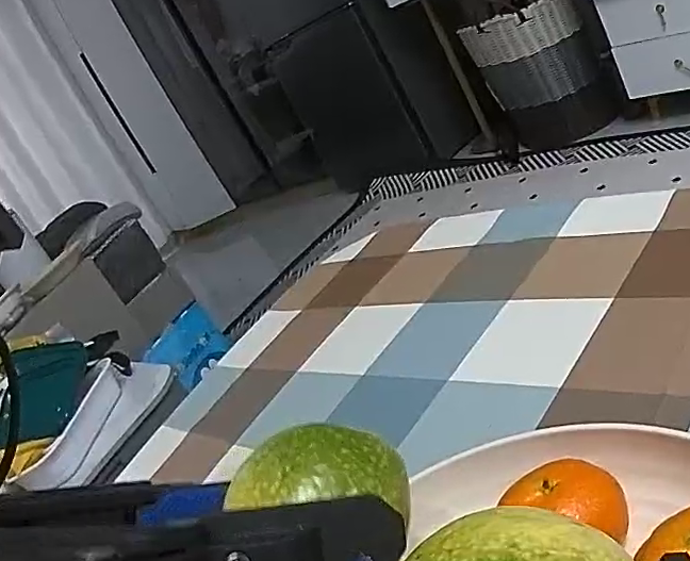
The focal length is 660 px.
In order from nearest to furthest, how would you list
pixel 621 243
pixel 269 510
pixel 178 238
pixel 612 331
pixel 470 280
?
pixel 269 510 → pixel 612 331 → pixel 621 243 → pixel 470 280 → pixel 178 238

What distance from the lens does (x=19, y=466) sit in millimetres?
755

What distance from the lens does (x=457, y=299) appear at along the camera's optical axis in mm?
387

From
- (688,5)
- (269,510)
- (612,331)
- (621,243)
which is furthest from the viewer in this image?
(688,5)

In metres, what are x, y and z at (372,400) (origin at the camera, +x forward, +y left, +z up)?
(0.342, -0.014, -0.063)

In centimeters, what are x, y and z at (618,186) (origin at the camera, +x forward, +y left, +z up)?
(143.6, -62.5, 23.8)

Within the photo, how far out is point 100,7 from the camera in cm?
293.5

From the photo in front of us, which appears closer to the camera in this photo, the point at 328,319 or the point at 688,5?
the point at 328,319

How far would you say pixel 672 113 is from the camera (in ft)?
5.472

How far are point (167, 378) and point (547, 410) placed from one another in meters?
0.666

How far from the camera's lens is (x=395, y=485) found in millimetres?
156

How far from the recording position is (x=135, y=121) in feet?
10.906

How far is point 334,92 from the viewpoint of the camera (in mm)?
2290

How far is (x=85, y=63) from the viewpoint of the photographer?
10.667 ft

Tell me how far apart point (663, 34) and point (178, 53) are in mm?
2092

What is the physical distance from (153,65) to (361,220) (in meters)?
1.534

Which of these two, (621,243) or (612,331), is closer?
(612,331)

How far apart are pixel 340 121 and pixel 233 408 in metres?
2.050

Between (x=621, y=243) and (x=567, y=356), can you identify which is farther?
(x=621, y=243)

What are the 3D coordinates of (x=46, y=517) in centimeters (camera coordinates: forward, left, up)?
(16.8, 9.1, -6.2)

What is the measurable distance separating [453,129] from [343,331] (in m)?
1.916

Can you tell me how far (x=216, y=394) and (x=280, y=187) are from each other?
2.617 meters

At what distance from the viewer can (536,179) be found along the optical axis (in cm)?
172.0
